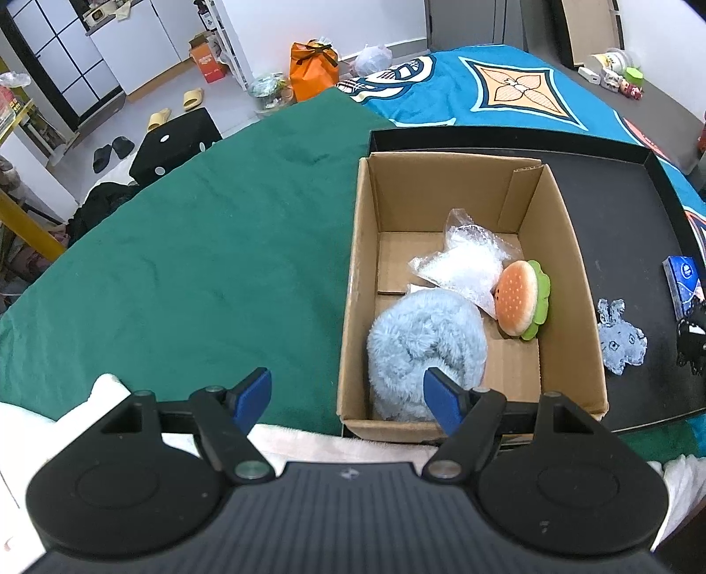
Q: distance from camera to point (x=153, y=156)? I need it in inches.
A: 35.0 inches
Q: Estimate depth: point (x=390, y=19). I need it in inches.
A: 44.3 inches
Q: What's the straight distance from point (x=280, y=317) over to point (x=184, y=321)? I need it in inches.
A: 4.7 inches
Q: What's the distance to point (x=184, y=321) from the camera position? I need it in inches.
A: 13.2 inches
